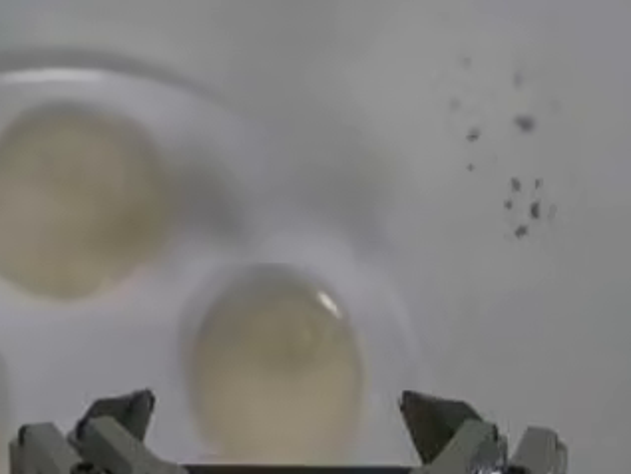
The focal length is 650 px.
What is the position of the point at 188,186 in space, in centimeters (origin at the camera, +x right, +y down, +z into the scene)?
(-6.2, -2.4, 31.0)

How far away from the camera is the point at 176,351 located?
0.993 ft

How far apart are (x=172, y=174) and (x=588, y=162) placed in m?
0.262

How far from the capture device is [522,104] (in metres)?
0.406

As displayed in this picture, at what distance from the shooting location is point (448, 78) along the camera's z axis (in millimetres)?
387

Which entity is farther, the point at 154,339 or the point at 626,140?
the point at 626,140

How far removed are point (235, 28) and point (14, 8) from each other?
10.8cm

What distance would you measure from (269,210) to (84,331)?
0.106 metres

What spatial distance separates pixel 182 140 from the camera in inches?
12.07

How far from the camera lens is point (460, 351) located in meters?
0.367

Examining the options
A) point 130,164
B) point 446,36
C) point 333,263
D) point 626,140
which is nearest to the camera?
point 130,164

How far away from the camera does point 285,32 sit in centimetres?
34.9

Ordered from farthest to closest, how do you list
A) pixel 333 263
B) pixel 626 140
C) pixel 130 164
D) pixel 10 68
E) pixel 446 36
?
pixel 626 140, pixel 446 36, pixel 333 263, pixel 130 164, pixel 10 68

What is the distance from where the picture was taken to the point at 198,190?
0.312 m

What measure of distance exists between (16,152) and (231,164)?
0.099 metres

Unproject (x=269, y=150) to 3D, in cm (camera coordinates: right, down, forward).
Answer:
(-2.3, -4.3, 32.4)

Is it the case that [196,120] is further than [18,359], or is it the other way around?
[196,120]

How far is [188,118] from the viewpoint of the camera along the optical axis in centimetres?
30.6

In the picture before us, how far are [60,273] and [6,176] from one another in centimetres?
4.9

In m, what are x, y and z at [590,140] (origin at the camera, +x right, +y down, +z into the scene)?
(0.169, -0.060, 0.424)

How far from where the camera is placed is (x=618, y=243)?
0.422 m

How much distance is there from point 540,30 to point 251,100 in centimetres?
20.3

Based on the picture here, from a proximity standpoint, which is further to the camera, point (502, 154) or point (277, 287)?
point (502, 154)
